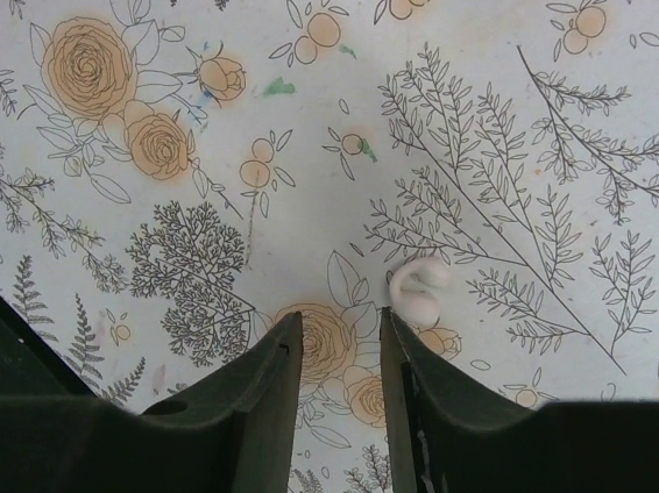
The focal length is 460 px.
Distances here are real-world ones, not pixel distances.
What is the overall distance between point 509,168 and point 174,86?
13.6 cm

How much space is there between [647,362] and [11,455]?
0.22m

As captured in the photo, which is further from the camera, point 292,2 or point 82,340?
point 82,340

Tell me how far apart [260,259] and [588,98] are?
142 mm

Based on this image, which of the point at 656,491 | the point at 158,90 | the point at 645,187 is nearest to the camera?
the point at 656,491

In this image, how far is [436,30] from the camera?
0.548 ft

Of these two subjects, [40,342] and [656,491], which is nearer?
[656,491]

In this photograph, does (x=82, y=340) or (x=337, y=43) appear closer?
(x=337, y=43)

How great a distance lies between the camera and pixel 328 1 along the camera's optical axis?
0.17 metres

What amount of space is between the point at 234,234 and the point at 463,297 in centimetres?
10.1

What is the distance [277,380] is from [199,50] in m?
0.14

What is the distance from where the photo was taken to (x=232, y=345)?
8.31 inches

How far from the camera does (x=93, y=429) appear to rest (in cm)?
3.4

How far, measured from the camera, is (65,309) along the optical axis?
22.1cm

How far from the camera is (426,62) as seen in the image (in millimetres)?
170

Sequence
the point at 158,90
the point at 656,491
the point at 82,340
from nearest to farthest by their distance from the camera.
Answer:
1. the point at 656,491
2. the point at 158,90
3. the point at 82,340

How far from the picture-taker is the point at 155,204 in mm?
201

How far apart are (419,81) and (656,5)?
8.2 centimetres

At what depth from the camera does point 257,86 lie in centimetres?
18.2

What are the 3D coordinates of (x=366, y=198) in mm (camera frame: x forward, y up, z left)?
(185, 19, -15)

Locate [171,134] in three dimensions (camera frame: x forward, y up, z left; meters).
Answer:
(0.192, 0.046, 0.065)

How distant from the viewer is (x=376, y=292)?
194mm

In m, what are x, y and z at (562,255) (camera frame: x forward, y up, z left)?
(0.178, -0.003, -0.093)
